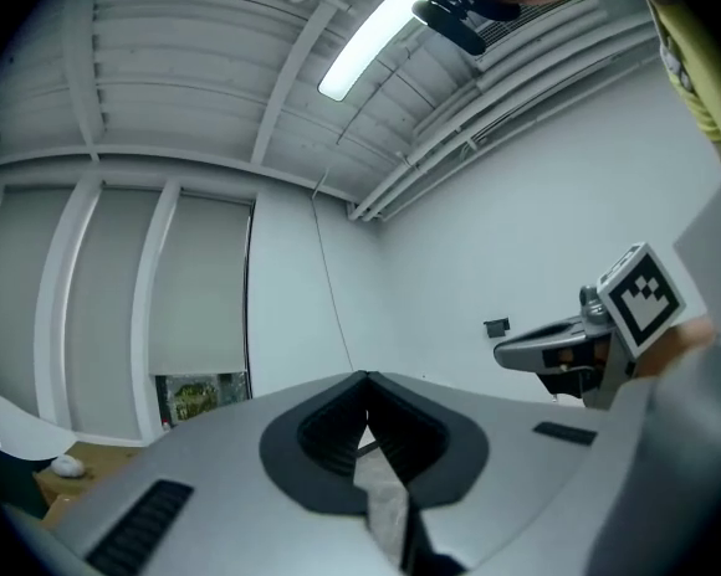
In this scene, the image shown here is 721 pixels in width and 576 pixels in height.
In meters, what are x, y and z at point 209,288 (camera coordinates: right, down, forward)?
(-1.178, 0.012, 1.238)

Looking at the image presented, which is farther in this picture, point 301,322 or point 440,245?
point 440,245

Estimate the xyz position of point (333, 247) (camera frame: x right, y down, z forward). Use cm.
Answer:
(-28.1, -42.5, 193.0)

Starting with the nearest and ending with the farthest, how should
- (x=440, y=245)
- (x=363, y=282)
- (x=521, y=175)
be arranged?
(x=521, y=175), (x=440, y=245), (x=363, y=282)

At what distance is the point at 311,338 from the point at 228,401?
0.906 meters

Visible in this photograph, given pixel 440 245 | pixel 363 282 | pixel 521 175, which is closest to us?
pixel 521 175

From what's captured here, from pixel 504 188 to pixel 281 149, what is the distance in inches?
80.18

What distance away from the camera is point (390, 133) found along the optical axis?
1.472 meters

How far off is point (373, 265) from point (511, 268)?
1405mm

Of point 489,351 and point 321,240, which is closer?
point 489,351

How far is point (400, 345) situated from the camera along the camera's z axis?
2.065 metres

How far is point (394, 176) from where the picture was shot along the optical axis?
5.205ft

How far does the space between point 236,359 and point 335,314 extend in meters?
0.899

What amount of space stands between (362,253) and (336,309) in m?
0.761

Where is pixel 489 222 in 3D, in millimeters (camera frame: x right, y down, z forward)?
(1086, -546, 1352)

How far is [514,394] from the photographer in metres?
1.118

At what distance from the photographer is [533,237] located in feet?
3.538

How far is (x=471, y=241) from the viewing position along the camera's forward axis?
1.481 metres

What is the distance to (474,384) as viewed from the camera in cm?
139.0

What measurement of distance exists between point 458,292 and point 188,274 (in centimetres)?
225.9

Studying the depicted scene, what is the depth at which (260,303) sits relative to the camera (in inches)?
53.80

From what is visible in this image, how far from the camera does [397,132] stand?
1466mm

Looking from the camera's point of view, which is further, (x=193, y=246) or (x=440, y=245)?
(x=440, y=245)
